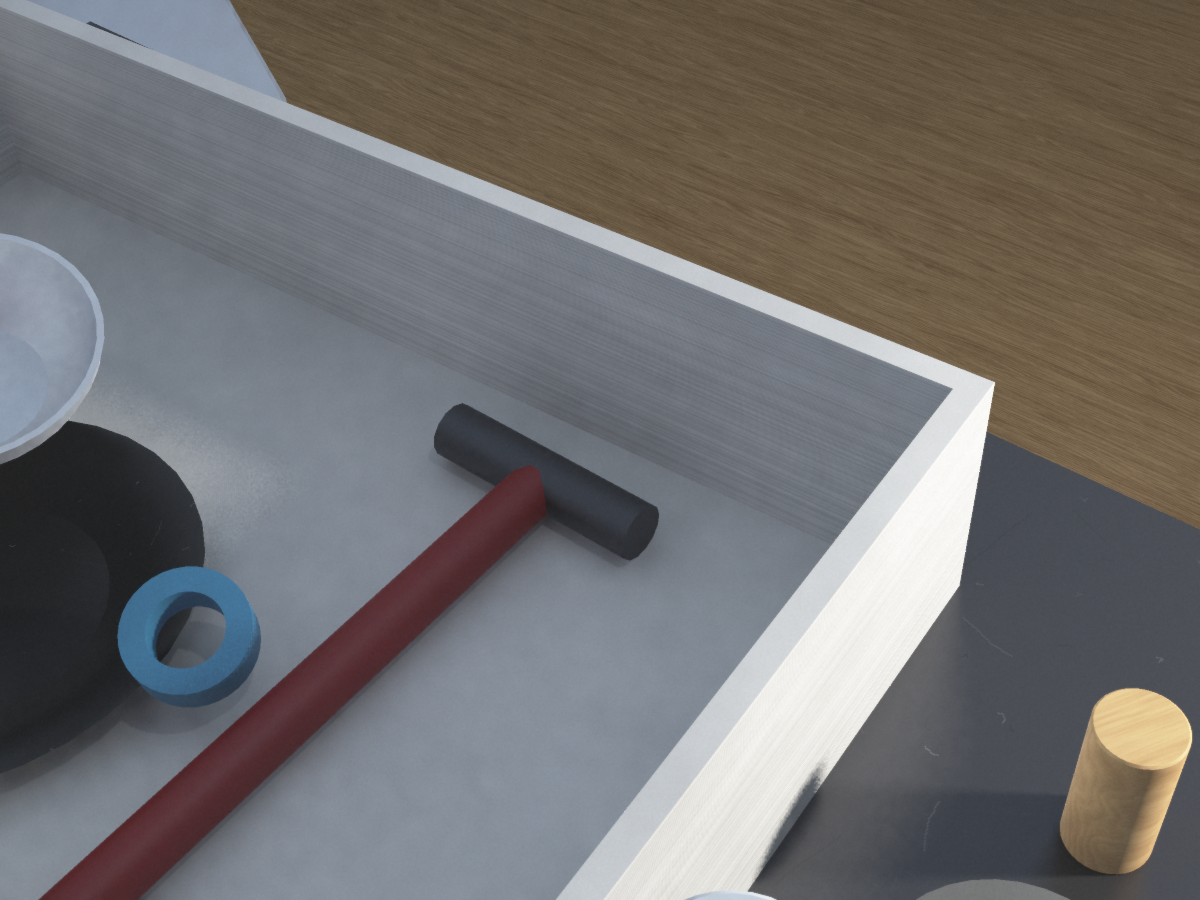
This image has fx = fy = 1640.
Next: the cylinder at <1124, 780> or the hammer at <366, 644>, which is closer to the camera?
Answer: the cylinder
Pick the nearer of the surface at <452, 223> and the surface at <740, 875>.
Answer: the surface at <740, 875>
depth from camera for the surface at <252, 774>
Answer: around 63.2 centimeters
